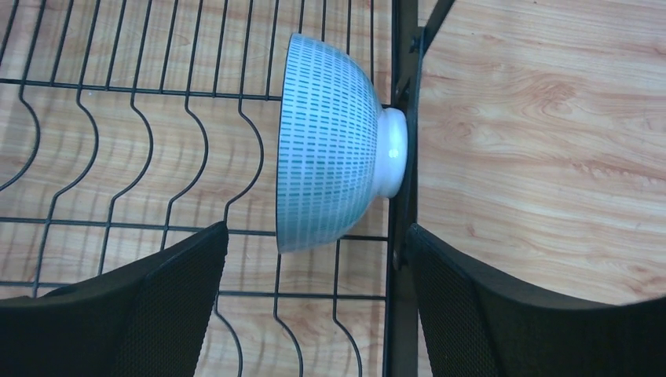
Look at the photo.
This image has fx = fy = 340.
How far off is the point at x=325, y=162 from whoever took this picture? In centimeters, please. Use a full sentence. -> Along the camera's viewing axis, the point at x=325, y=162 is 13.5cm out.
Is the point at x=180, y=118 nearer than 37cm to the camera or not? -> Yep.
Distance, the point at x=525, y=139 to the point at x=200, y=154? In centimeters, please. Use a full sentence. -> The 3D distance between the point at x=525, y=139 and the point at x=200, y=154 comes to 24.3cm.
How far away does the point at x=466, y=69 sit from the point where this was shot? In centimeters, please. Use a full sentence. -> The camera is separated from the point at x=466, y=69 by 26.6cm.
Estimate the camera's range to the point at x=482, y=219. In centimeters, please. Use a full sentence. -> Seen from the camera, the point at x=482, y=219 lies at a depth of 24.2cm.
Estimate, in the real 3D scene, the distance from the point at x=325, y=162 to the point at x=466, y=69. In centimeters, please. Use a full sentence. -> The actual distance between the point at x=325, y=162 and the point at x=466, y=69 is close to 19.0cm.
